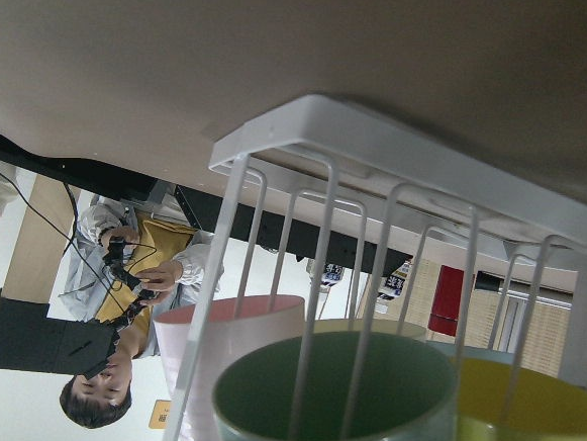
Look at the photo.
Q: Give me the range from the camera to the surface at 137,94.
A: Approximately 0.188 meters.
Q: In three-dimensional space, how far apart are the surface at 10,36 and the surface at 137,94?
A: Approximately 0.047 meters.
Q: Of the surface at 467,367 and the surface at 52,16, is the latter farther from the camera? Answer yes or no.
A: No.
Q: depth from camera for the surface at 10,36
A: Approximately 0.155 meters.
Q: Depth reading at the surface at 323,185?
A: Approximately 0.271 meters.
Q: Let me know the depth of the surface at 3,11.
A: Approximately 0.133 meters.
Q: the depth at the surface at 119,42?
A: Approximately 0.135 meters.
